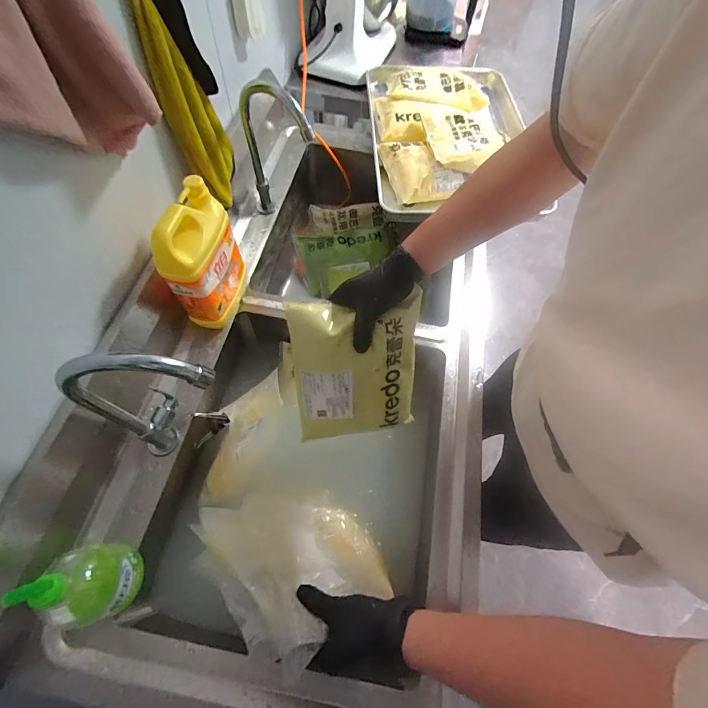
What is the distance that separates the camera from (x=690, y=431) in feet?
0.711

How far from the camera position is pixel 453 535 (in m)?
0.540

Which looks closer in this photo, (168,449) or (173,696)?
(173,696)

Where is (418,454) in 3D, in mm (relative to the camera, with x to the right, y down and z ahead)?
(123, 192, 686)

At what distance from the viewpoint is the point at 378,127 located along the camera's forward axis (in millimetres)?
918

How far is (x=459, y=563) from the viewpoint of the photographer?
519mm

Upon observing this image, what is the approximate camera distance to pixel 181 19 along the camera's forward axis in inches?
20.74

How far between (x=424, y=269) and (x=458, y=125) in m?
0.592

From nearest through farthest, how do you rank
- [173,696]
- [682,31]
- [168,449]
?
[682,31], [173,696], [168,449]

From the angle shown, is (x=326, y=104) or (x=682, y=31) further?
(x=326, y=104)

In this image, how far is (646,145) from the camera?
241 mm

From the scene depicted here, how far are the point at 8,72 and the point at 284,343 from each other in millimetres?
524

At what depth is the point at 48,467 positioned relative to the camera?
1.510ft

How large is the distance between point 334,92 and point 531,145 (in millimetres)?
821

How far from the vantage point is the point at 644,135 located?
242 mm

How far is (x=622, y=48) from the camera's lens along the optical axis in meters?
0.251

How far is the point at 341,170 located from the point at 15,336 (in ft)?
2.658

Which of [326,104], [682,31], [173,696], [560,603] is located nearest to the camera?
[682,31]

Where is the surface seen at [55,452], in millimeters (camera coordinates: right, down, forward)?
(-386, 127, 464)

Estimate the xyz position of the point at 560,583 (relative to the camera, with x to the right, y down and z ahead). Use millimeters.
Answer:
(703, 782, 1222)

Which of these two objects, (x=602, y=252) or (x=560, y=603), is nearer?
(x=602, y=252)

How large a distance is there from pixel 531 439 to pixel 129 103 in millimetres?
624

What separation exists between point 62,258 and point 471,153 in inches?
31.12
